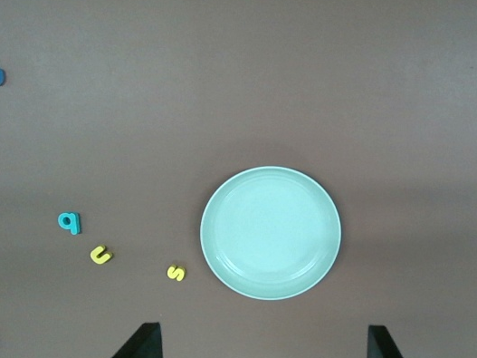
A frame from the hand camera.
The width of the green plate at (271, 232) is 199 mm.
